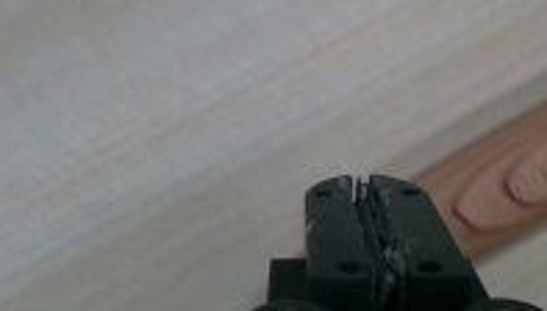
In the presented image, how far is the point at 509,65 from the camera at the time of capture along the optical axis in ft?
0.45

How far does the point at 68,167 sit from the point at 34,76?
0.068 ft

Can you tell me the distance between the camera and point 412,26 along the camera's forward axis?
5.37 inches

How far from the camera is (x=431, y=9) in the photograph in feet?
0.45

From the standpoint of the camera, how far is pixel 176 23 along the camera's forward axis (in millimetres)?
133

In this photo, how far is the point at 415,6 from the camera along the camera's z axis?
137 millimetres

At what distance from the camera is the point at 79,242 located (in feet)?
0.40

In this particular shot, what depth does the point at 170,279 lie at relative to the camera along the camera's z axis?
0.398 ft

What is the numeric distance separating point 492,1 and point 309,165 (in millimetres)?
59

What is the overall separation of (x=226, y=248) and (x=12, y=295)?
4.2cm

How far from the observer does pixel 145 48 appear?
0.13 m

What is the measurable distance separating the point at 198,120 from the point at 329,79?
0.098 ft

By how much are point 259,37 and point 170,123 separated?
0.089 feet

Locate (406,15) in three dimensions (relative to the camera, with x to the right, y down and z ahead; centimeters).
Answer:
(3.1, -3.2, 13.7)

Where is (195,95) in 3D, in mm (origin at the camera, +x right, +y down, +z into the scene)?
(-16, -13, 130)

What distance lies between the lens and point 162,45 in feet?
0.43

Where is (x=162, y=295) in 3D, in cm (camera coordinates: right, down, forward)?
(-2.2, 2.8, 12.0)
